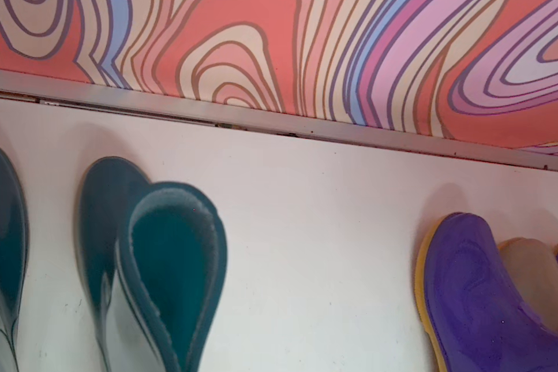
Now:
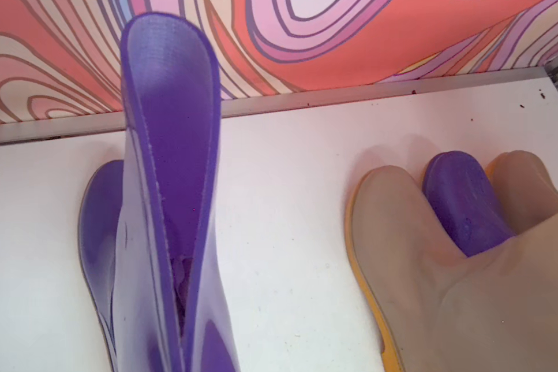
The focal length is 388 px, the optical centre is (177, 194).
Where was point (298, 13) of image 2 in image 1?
[508, 77]
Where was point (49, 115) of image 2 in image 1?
[226, 102]
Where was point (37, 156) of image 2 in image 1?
[217, 143]
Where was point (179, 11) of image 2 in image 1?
[415, 49]
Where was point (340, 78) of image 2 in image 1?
[490, 137]
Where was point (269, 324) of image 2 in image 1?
[401, 357]
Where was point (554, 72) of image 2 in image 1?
out of view
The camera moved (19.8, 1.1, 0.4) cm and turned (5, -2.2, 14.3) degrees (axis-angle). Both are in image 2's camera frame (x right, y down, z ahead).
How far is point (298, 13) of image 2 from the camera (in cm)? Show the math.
In image 1: (508, 77)
Lens distortion: small, but non-square pixels can throw off triangulation
Depth ≈ 38.9 cm
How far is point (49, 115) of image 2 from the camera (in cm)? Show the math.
In image 1: (226, 102)
Lens distortion: small, but non-square pixels can throw off triangulation
Depth ≈ 44.1 cm
